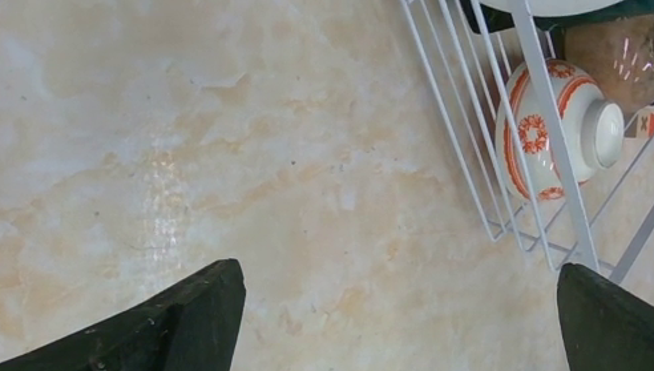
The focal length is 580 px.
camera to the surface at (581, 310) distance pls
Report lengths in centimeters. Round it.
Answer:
12 centimeters
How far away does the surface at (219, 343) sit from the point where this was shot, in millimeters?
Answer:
135 millimeters
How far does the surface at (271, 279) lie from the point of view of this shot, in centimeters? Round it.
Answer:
33 centimeters
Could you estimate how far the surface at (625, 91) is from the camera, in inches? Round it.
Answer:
17 inches
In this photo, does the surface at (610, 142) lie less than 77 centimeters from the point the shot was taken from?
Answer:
Yes
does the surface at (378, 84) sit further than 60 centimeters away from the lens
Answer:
No
